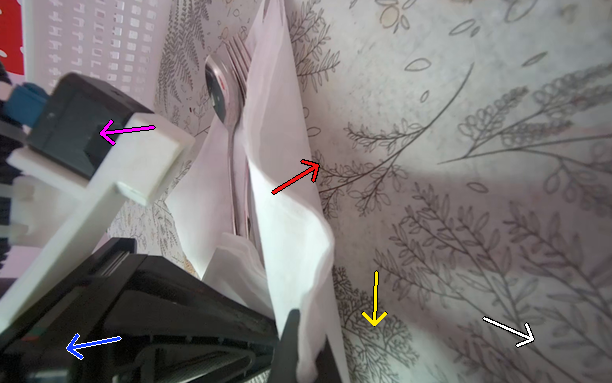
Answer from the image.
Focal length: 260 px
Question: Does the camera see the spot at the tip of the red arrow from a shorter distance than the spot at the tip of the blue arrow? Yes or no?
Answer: No.

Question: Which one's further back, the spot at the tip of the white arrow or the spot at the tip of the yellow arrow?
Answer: The spot at the tip of the yellow arrow.

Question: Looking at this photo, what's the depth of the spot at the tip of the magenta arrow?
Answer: Roughly 97 millimeters.

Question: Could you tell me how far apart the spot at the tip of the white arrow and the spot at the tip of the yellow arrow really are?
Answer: Roughly 52 millimeters.

